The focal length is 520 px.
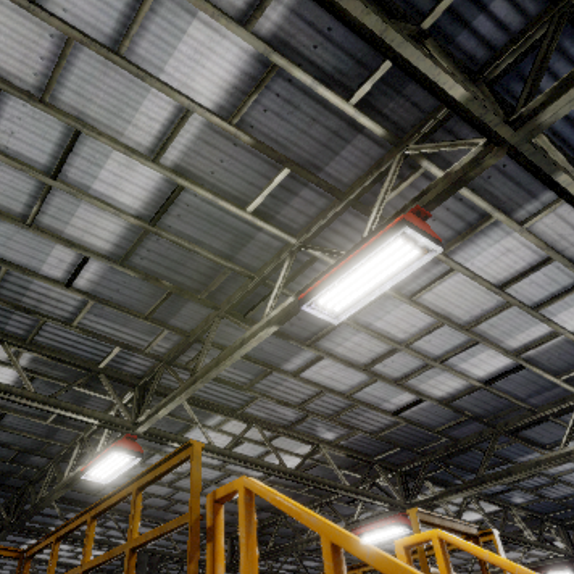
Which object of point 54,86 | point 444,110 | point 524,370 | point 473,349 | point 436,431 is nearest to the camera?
point 54,86

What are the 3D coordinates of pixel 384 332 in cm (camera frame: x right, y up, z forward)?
(163, -81, 947)

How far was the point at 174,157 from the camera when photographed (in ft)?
20.5

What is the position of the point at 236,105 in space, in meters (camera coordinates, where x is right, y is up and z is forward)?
(-0.61, 2.05, 5.83)

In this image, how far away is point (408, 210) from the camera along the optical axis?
590 cm

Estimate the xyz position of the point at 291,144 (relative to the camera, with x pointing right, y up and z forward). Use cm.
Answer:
(0, 172, 631)

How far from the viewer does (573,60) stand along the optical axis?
595cm

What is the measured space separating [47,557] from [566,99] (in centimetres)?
2328

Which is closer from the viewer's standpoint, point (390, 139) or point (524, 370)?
point (390, 139)

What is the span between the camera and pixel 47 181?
6199 millimetres

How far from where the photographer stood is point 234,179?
6.61 metres

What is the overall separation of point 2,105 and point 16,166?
790 millimetres

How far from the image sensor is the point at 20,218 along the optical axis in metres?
6.68

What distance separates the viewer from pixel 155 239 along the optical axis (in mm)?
7239

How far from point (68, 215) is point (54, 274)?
1.32 metres

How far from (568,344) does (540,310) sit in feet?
4.81

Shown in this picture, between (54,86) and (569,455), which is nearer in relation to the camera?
(54,86)

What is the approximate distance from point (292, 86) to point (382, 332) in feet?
16.5

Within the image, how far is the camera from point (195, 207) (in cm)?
688

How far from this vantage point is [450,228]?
7.65 m

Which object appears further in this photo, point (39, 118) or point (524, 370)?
point (524, 370)

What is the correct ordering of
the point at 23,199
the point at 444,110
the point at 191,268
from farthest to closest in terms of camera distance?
the point at 191,268 > the point at 23,199 > the point at 444,110

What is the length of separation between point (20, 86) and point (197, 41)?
2.03 meters
